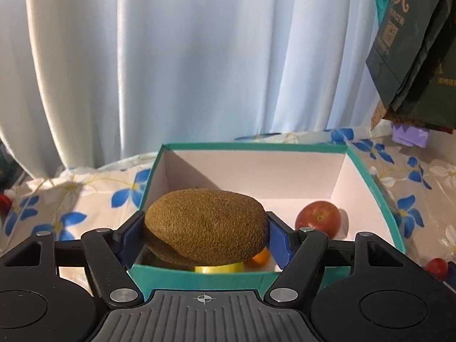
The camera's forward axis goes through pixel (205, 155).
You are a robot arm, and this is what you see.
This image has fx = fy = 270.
**Relative to the camera, what is the 3D location of the red apple? Give three values in metres along the axes x right, y down, z forward.**
(0.155, 0.088, 0.330)

**Locate the brown kiwi in 3D relative to the camera. Output x, y, z in metres, where the axes are x right, y down, z forward.**
(0.001, 0.034, 0.116)

